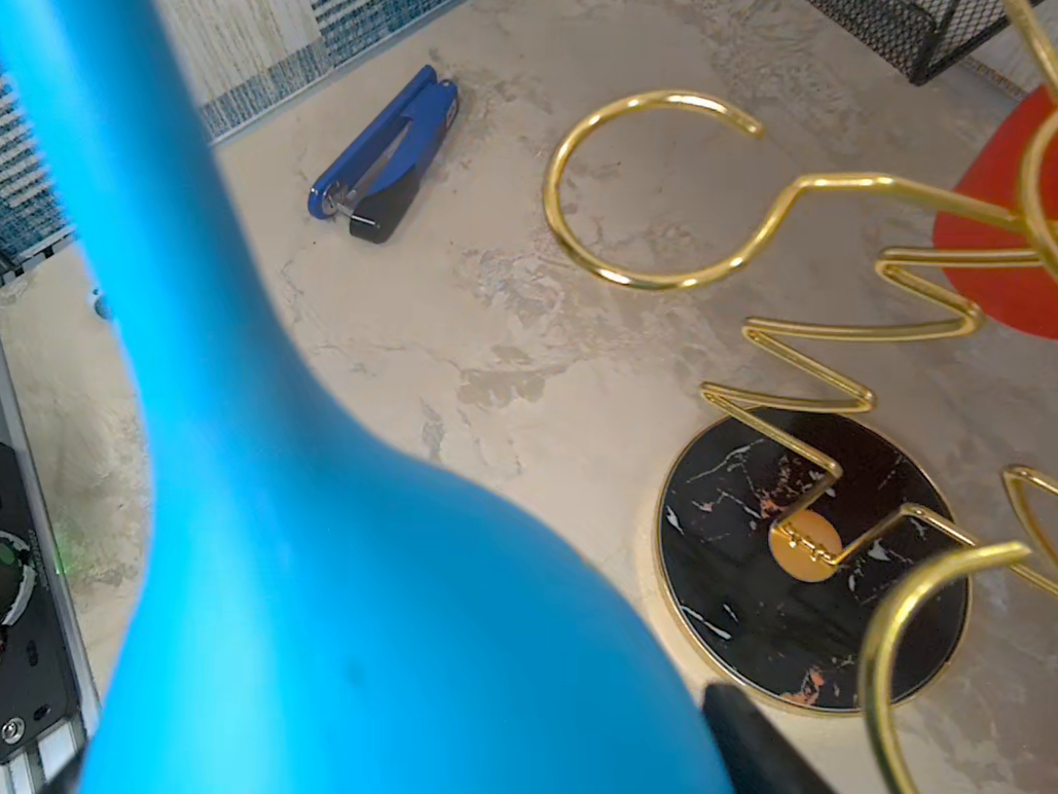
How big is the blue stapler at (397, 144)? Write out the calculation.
Physical size ≈ 13.6 cm
Edges: (346, 217), (442, 81)
Size in the image = √((442 - 346)² + (217 - 81)²) = 166 px
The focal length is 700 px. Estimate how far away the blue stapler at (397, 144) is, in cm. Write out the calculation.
Distance = focal length × physical size / size in the image = 700 × 13.6 / 166 = 57.3 cm
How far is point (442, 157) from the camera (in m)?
0.566
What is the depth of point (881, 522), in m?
0.370
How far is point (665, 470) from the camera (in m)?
0.424
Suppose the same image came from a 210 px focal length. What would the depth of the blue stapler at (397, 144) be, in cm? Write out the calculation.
Distance = focal length × physical size / size in the image = 210 × 13.6 / 166 = 17.2 cm
